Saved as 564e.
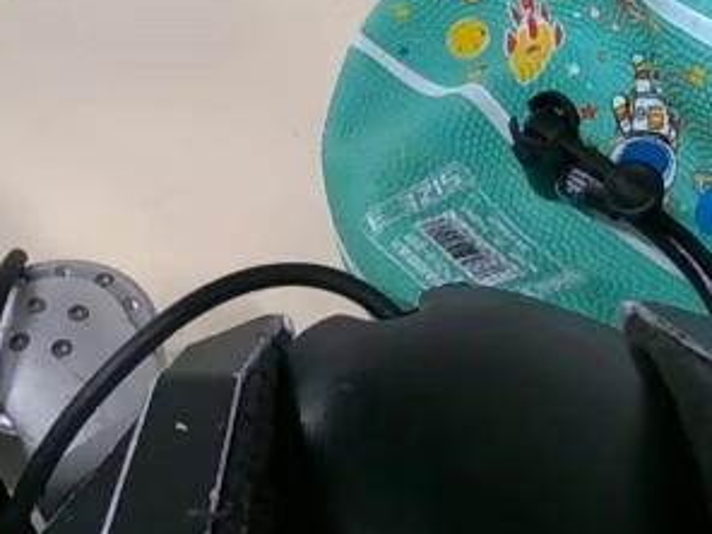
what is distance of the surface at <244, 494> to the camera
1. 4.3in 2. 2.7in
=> 2.
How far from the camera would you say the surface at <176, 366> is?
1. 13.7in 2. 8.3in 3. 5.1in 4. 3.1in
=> 4.
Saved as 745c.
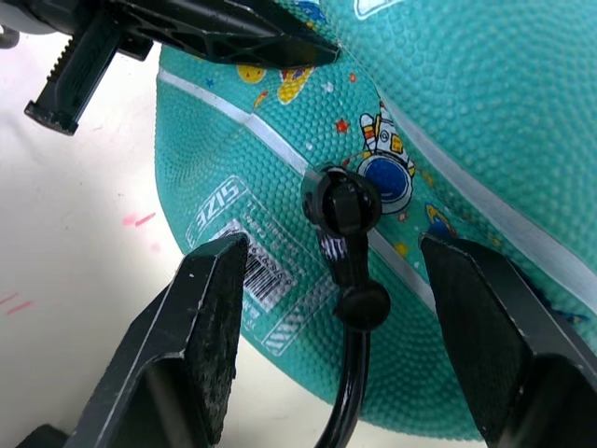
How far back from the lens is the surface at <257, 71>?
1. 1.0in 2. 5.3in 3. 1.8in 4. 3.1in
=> 2.
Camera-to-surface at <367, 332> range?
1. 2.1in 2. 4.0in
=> 2.
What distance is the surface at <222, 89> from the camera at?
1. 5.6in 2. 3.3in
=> 1.
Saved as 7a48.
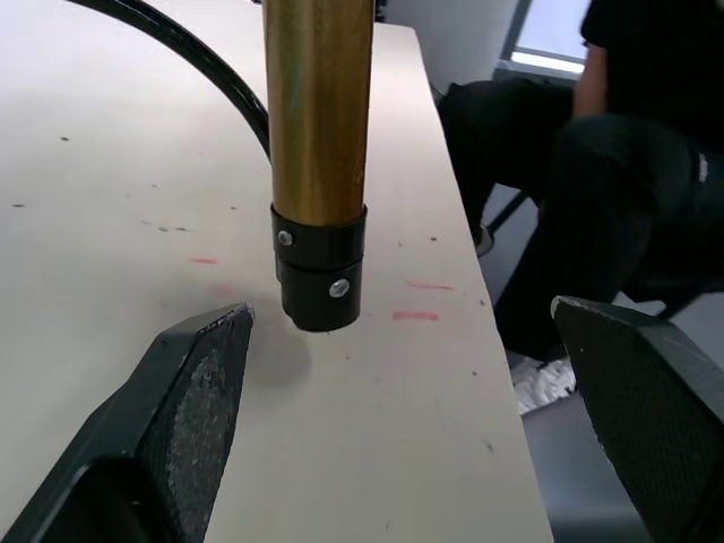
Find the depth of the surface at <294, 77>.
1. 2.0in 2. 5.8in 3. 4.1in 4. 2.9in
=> 3.
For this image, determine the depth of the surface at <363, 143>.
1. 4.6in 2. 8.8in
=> 1.
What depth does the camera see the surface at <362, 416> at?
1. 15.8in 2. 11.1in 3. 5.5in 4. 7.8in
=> 3.
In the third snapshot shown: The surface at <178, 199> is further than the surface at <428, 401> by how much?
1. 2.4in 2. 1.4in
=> 1.
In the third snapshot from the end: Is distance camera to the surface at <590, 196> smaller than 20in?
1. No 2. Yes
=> 2.
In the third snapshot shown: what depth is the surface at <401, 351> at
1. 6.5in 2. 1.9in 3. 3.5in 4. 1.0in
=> 1.
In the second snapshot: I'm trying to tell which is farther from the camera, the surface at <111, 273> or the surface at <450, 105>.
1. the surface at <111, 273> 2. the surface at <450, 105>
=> 1.
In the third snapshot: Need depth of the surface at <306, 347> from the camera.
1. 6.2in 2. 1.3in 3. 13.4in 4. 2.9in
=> 1.
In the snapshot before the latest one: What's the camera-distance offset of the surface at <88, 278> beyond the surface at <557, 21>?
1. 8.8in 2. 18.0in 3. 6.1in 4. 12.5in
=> 3.
